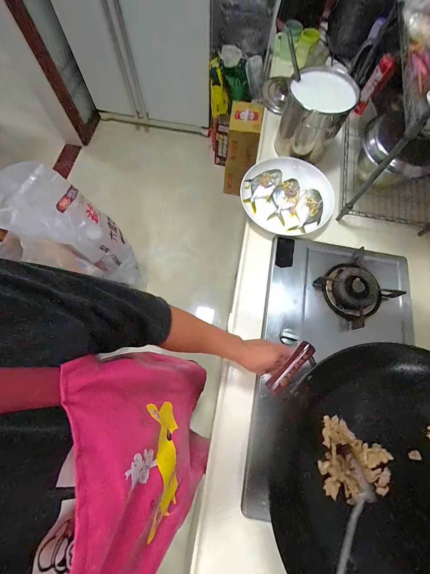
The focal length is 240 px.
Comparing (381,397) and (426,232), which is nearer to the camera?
(381,397)

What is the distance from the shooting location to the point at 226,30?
48.98 inches

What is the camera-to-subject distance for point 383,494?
0.478 meters

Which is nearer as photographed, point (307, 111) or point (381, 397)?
point (381, 397)

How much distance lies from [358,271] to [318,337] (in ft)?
0.707

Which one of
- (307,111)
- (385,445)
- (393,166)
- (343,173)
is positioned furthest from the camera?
(343,173)

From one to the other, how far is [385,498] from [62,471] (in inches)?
24.01

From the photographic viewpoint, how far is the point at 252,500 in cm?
51.8

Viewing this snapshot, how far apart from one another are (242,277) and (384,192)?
488 millimetres

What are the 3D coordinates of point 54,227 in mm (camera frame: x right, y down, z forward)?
(-680, -251, 1004)

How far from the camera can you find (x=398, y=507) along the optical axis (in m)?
0.464

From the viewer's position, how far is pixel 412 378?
19.55 inches

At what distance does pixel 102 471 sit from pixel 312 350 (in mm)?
351

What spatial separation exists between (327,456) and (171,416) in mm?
344

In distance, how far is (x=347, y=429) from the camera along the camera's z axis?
507 millimetres

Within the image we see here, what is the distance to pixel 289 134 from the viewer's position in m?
0.796

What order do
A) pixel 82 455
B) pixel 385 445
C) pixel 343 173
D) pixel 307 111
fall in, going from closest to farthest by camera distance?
pixel 82 455
pixel 385 445
pixel 307 111
pixel 343 173

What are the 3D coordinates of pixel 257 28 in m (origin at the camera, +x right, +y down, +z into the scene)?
(0.226, -1.374, 1.264)

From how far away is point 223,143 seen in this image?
1618 millimetres

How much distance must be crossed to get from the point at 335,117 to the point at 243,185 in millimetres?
320

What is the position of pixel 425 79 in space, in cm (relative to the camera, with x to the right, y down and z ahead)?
(46.7, -46.2, 52.9)

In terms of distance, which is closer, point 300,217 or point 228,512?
point 228,512

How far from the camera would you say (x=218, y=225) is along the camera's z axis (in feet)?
6.914
